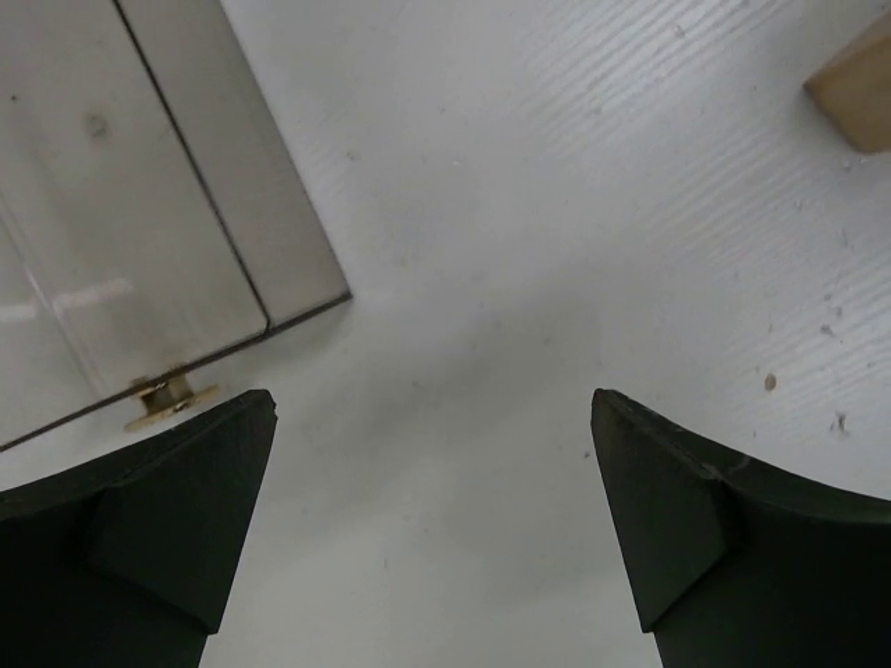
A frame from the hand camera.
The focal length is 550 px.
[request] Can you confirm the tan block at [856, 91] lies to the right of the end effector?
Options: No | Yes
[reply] Yes
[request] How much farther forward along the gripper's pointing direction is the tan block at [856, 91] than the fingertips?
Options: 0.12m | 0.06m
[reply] 0.06m
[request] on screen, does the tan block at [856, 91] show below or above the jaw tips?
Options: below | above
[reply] above
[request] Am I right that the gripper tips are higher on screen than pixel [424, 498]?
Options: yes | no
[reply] yes
